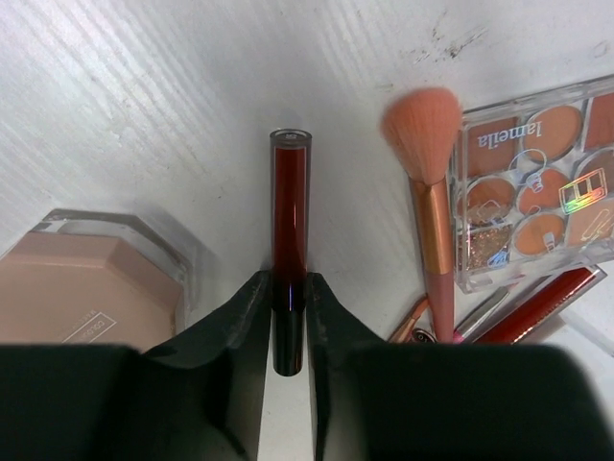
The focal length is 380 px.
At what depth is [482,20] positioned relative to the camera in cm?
10.6

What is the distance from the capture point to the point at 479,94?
0.382 ft

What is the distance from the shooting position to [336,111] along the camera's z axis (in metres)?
0.12

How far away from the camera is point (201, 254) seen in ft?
0.46

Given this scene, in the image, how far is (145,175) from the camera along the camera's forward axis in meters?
0.12

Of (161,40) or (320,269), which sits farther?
(320,269)

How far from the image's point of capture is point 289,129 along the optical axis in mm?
118

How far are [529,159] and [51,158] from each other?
0.16m

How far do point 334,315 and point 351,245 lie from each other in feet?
0.17

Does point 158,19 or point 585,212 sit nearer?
point 158,19

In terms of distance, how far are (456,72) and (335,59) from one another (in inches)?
1.48

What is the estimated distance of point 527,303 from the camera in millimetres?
162

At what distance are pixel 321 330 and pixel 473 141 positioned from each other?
81 millimetres

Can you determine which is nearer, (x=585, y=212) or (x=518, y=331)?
(x=585, y=212)

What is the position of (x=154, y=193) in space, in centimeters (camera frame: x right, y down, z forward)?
(-5.0, -1.4, 12.5)

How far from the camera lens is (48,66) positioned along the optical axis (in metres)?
0.10

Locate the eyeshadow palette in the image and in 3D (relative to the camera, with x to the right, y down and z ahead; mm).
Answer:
(537, 182), at (83, -19, 131)

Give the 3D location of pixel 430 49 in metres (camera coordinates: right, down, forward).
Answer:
(0.037, -0.055, 0.109)
